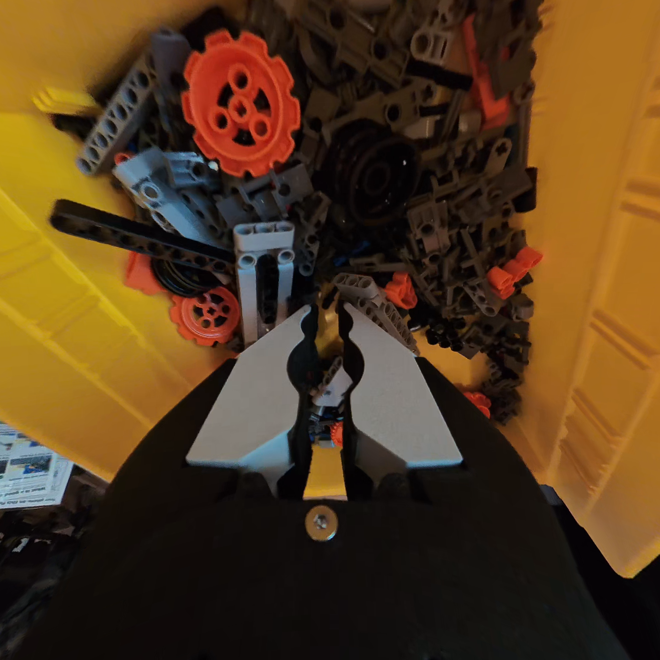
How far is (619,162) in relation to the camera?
80mm

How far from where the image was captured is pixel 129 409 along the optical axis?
127mm

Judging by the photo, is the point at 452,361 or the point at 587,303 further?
the point at 452,361

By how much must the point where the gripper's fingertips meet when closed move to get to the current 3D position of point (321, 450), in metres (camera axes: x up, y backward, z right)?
(-0.123, -0.098, -0.007)

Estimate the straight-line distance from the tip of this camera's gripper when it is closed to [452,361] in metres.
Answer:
0.103

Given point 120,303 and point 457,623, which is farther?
point 120,303

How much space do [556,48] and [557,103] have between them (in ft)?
0.050

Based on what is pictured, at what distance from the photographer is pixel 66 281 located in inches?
4.39

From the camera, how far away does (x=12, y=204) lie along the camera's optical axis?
3.92 inches

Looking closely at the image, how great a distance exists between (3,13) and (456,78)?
0.130 metres

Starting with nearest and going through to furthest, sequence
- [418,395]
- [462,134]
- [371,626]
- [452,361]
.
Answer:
[371,626], [418,395], [462,134], [452,361]

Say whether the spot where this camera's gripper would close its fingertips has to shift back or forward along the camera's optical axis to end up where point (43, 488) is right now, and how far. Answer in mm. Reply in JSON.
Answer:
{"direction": "forward", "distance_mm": 639}

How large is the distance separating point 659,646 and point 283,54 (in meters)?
0.519

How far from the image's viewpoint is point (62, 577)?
202.4cm

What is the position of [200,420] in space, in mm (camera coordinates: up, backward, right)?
(-24, -74, -34)

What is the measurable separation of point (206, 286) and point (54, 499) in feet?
3.642

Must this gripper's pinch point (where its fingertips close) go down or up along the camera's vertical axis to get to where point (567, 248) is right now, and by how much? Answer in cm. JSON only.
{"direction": "up", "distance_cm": 1.8}

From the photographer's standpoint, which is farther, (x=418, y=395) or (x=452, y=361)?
(x=452, y=361)

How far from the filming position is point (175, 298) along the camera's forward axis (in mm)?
150

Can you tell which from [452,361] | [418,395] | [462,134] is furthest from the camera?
[452,361]

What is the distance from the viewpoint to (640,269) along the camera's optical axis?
0.276 feet

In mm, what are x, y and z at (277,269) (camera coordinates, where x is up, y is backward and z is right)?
(27, -124, -23)

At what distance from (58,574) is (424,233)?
3345mm

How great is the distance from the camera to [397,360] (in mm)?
94

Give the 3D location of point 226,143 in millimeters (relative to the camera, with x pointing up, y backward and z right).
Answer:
(68, -101, -38)

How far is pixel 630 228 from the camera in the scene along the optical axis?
8.3 centimetres

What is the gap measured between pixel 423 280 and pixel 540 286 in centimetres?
5.7
